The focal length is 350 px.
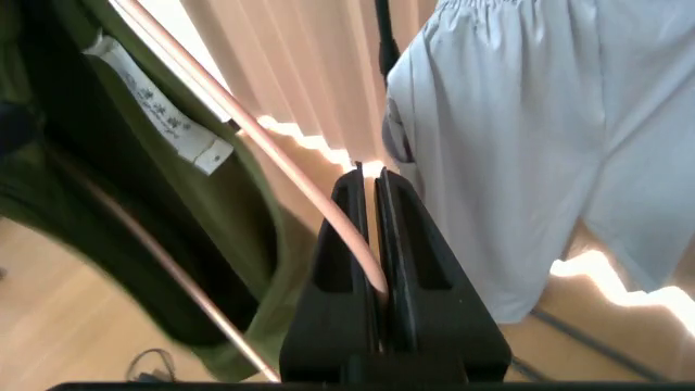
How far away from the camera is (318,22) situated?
0.813 meters

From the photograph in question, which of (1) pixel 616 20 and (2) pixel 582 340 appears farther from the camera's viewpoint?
(2) pixel 582 340

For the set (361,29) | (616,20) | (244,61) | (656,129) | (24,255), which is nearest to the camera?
(616,20)

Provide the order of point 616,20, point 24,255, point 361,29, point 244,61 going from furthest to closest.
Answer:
point 24,255 → point 244,61 → point 361,29 → point 616,20

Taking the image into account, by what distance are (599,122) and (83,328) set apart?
1739mm

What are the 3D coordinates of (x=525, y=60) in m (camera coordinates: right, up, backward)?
(0.150, 0.115, -0.295)

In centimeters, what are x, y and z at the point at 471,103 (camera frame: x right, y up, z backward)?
(11.2, 8.4, -31.8)

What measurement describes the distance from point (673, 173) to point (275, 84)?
977mm

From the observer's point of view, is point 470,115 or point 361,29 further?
point 361,29

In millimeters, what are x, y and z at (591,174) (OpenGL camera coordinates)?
(327, 30, -468)

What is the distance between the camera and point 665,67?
34.2cm

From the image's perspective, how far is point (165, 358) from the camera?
1182 mm

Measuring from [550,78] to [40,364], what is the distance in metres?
1.831

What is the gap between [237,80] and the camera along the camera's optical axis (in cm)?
121.9

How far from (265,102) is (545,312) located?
109.5cm

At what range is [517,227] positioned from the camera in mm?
508

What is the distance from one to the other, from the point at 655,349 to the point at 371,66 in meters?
0.987

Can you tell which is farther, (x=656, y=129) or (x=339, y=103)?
(x=339, y=103)

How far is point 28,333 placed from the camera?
1401mm

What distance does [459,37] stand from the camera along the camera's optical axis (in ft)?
0.890

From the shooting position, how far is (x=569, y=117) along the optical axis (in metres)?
0.372

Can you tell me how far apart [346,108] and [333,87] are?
0.074 metres

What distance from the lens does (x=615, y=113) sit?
0.383 meters
